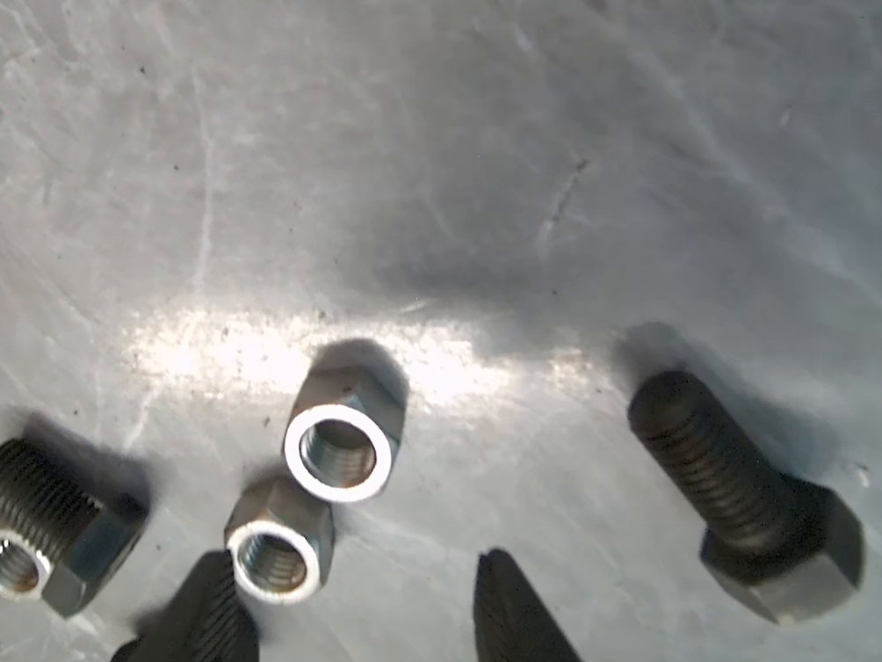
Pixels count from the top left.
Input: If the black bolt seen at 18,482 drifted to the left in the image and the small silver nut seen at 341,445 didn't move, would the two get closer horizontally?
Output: no
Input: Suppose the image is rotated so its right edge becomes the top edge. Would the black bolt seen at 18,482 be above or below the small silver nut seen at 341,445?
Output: below
